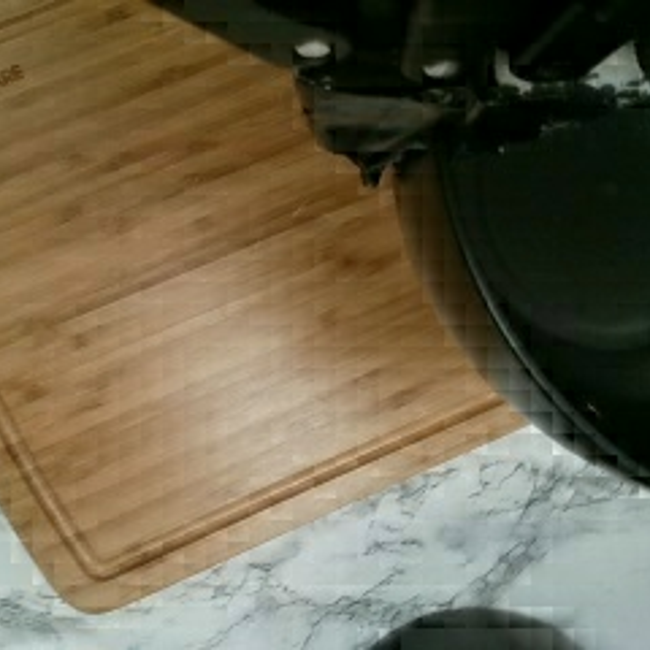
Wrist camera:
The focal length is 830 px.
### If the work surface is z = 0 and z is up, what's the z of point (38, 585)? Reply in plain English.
Its height is 0.000 m.

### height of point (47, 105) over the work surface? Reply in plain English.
Its height is 0.019 m.

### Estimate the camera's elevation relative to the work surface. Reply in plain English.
It's 0.425 m up.

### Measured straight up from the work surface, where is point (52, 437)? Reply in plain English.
Its height is 0.019 m.

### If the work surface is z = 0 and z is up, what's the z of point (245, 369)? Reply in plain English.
It's 0.019 m up.

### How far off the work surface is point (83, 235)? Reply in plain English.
It's 0.020 m up.

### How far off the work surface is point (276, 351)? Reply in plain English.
It's 0.019 m up.

